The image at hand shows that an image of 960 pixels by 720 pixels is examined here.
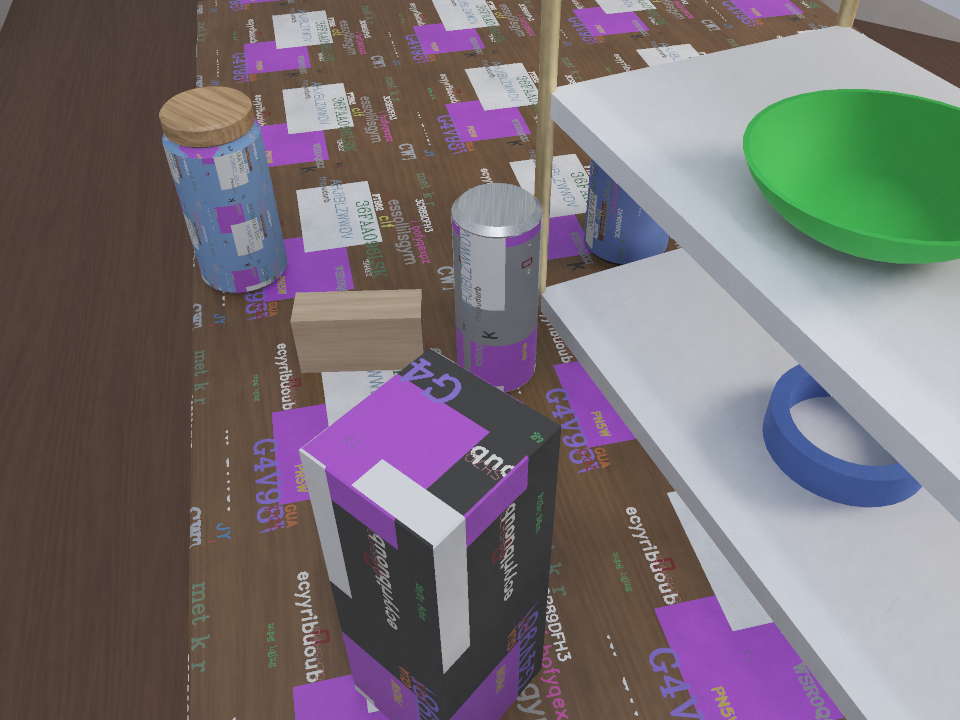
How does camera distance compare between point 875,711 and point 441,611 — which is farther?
point 875,711

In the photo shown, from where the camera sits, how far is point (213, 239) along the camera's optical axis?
2.028ft

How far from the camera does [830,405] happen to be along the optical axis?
54.9 centimetres

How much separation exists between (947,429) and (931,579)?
0.170 m

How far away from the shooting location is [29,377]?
165.1cm

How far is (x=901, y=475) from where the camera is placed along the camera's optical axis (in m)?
0.478

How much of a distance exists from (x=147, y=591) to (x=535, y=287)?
1.029m

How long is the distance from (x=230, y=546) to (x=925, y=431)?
0.361 metres

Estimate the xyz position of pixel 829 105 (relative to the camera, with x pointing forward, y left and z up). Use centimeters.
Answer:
(45.1, -18.1, 13.2)

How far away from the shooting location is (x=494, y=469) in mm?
299

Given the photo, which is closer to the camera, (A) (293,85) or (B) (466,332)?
(B) (466,332)

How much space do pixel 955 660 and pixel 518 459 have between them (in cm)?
27.5

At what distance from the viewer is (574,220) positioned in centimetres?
72.3

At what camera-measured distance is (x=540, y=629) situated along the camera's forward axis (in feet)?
1.340

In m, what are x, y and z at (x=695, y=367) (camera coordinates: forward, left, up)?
(0.575, -0.142, -0.005)

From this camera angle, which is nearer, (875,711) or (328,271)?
(875,711)

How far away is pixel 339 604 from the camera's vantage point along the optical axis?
375mm
